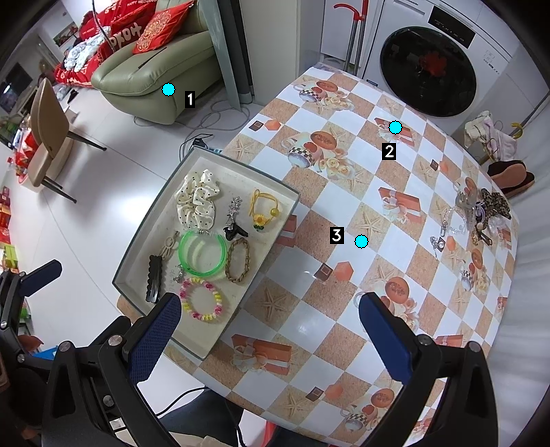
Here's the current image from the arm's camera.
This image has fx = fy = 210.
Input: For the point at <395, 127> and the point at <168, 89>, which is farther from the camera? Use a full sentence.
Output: Comparing the point at <395, 127> with the point at <168, 89>, the object at greater depth is the point at <168, 89>.
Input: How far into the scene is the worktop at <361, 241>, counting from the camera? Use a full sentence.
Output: The distance from the camera to the worktop at <361, 241> is 0.321 meters.
